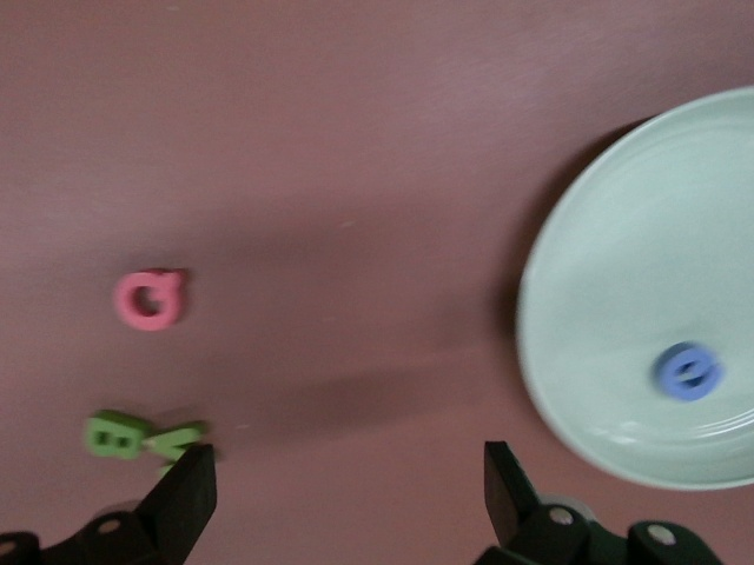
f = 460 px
<question>If one sentence says the blue letter is not left of centre and another says the blue letter is not right of centre, which sentence is correct, the first or the second?
A. the second
B. the first</question>
<answer>B</answer>
<question>Suppose a fan blew on the blue letter from the side that faces away from the centre of the picture. Which way would it get pushed, right or left?
A. right
B. left</question>
<answer>B</answer>
